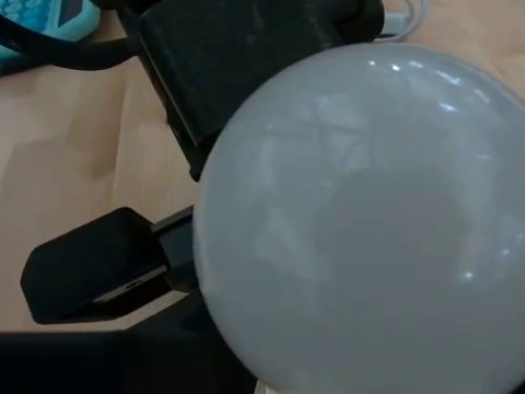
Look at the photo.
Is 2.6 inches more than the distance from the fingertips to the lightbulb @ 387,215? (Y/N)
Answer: Y.
